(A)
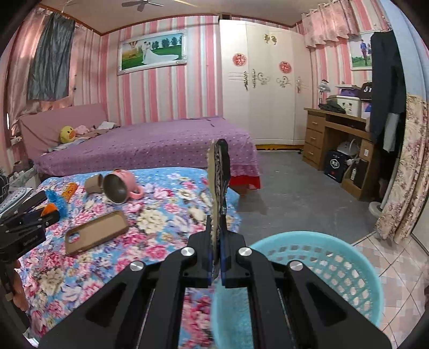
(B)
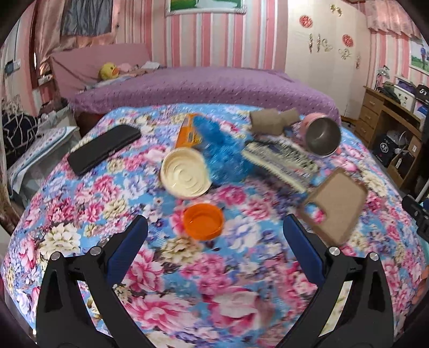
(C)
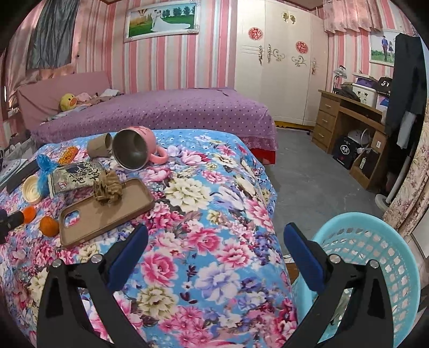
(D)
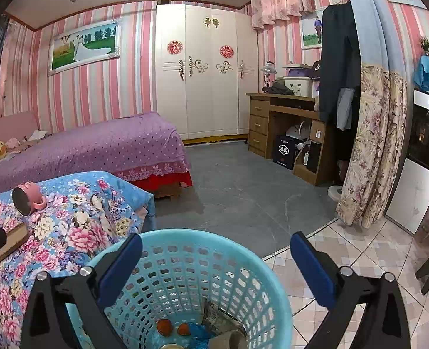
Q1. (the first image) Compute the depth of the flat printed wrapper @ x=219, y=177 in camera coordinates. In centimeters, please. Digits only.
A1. 9.9

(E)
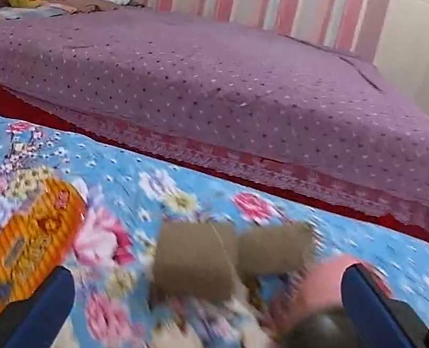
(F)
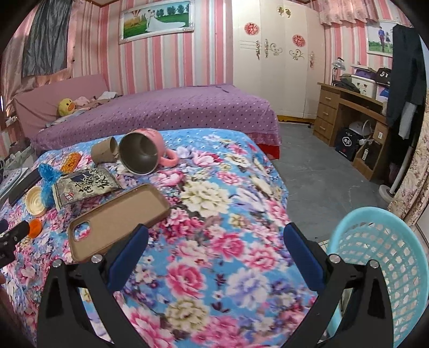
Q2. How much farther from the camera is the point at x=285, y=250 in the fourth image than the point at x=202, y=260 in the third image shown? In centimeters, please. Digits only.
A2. 65.8

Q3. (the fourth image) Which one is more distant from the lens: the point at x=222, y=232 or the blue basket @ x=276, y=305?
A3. point at x=222, y=232

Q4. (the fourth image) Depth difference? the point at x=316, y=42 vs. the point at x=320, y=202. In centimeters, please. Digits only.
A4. 24.6

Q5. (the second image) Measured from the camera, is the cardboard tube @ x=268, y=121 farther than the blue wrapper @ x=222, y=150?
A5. Yes

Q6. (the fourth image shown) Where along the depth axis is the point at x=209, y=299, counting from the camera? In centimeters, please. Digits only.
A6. 27.6

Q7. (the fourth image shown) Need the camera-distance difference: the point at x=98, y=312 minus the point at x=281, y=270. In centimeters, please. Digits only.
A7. -65.3

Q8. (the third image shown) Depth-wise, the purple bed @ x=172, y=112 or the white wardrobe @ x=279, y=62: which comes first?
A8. purple bed

